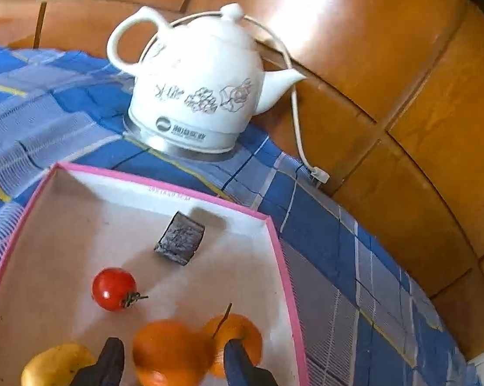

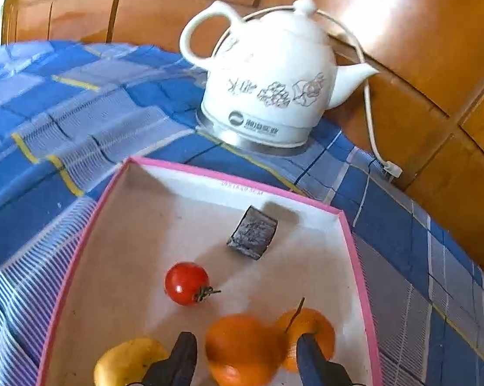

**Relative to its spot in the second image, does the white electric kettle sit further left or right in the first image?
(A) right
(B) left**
(B)

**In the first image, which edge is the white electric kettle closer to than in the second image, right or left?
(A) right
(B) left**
(B)

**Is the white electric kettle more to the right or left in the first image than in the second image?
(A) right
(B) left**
(B)

